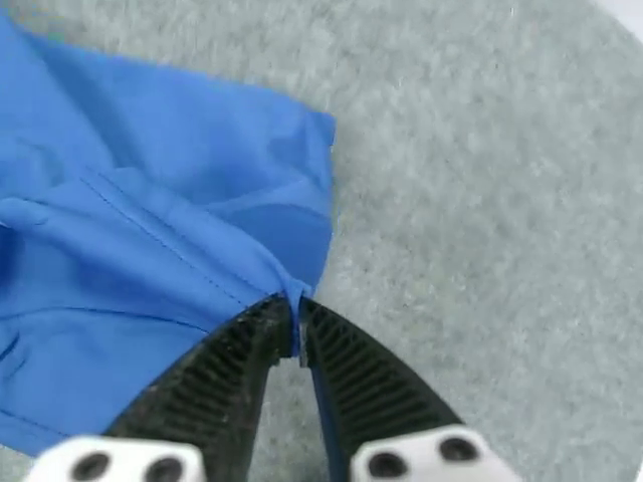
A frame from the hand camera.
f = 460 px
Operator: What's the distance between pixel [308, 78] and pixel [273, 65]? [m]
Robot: Straight-line distance, pixel [308, 78] to pixel [273, 65]: 0.024m.
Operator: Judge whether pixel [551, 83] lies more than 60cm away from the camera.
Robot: No.
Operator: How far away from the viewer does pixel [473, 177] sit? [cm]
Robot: The distance from the camera to pixel [473, 177] is 34.7cm.
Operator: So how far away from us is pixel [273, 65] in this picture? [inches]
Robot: Relative to the camera, pixel [273, 65] sits at a depth of 11.4in.
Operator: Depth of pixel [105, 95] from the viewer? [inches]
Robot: Measured from the camera, pixel [105, 95] is 9.4in away.
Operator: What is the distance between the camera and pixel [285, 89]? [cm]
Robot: Pixel [285, 89] is at a depth of 29.4cm.
